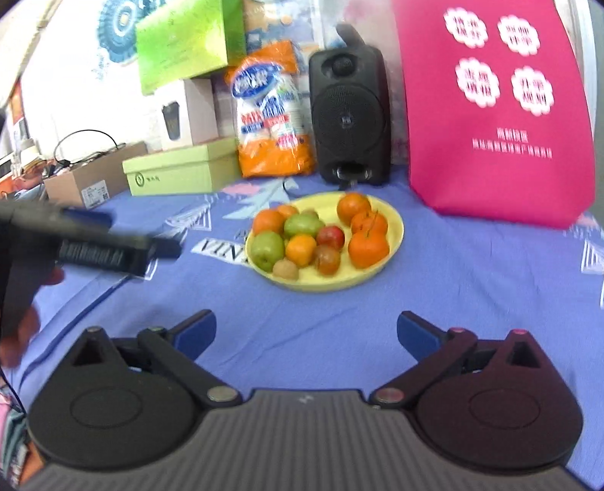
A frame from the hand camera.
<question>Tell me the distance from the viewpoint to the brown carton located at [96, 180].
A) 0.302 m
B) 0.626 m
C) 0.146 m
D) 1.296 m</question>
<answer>B</answer>
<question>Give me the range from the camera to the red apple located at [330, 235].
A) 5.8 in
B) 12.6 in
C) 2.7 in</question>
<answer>B</answer>
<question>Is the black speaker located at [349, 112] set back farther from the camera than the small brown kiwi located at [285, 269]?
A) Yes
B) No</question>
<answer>A</answer>
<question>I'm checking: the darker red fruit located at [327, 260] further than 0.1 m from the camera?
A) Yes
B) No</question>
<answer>A</answer>
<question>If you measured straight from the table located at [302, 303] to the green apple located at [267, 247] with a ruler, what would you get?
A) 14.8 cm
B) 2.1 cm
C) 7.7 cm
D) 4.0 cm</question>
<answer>C</answer>
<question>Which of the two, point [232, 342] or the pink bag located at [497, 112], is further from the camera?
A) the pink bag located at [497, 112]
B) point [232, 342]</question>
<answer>A</answer>
